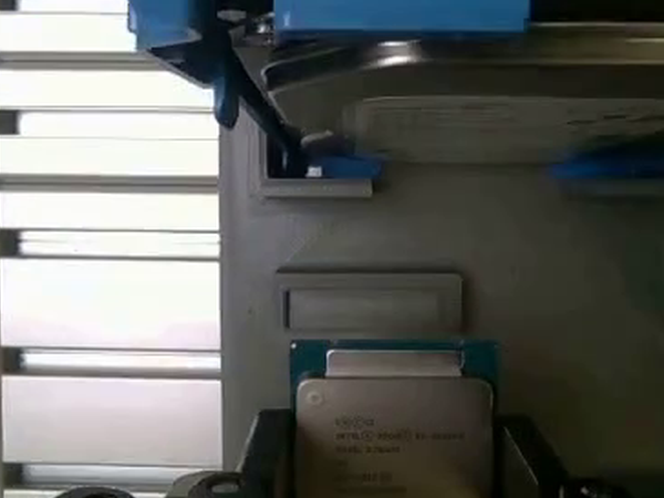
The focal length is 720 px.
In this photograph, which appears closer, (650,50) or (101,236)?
(650,50)

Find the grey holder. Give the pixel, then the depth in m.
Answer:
[371,280], 0.219 m

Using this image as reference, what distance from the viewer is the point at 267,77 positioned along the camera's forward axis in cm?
9.7

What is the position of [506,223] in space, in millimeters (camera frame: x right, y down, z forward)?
(55, -8, 226)

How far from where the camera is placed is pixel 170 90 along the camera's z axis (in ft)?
0.765

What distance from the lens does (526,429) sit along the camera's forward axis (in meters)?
0.137

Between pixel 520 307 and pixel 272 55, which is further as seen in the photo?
pixel 520 307

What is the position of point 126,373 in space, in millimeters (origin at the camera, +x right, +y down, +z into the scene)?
(-69, 42, 242)

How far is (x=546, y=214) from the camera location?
22.5 cm

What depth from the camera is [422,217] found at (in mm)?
226

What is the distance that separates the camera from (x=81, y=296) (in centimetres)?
24.0

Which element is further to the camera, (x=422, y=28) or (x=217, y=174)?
(x=217, y=174)

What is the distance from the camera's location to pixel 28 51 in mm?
233

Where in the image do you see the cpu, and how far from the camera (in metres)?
(394, 460), 0.142 metres

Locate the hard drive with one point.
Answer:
(537,123)

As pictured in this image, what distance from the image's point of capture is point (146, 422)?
0.794 feet

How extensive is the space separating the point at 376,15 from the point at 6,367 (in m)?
0.218

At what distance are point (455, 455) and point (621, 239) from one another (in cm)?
11.6

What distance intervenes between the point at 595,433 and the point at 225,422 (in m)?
0.119

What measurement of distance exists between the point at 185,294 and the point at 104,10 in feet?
0.318
